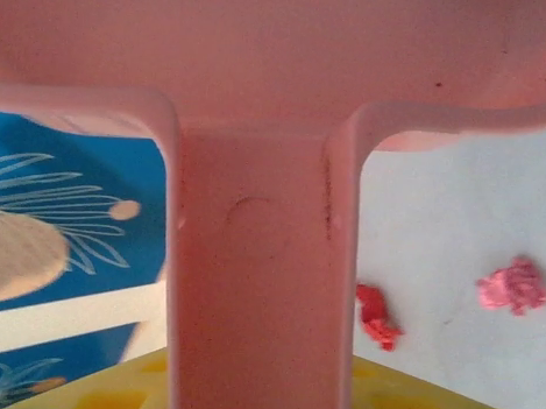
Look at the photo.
the pink scrap @ (516, 287) how wide
[cm]

5.1 centimetres.

I'd like the distance from the camera to the pink dustpan @ (273, 51). [cm]

9.9 centimetres.

